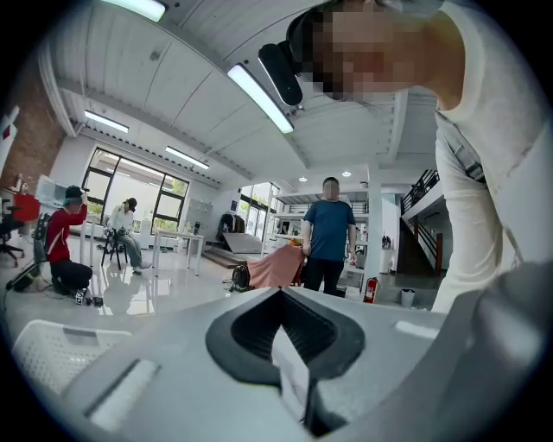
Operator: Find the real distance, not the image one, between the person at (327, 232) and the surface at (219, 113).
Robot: ~266 centimeters
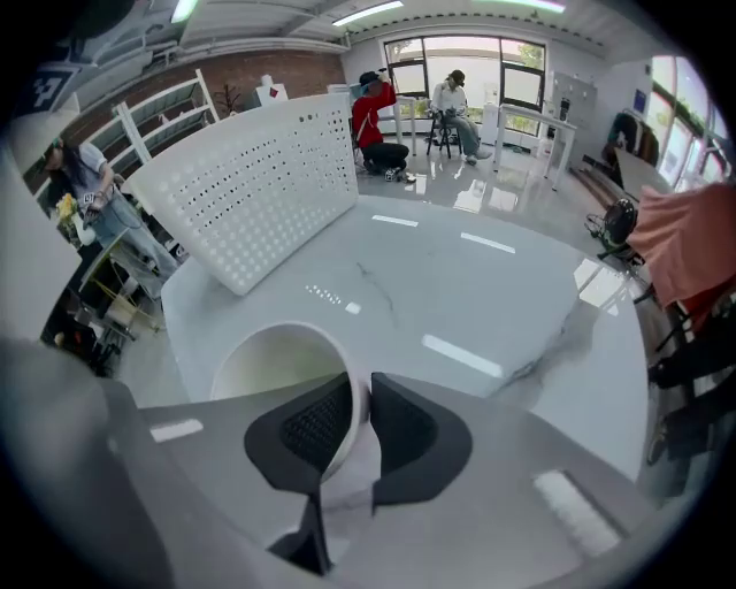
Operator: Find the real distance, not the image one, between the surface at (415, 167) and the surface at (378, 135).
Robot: ~56 centimeters
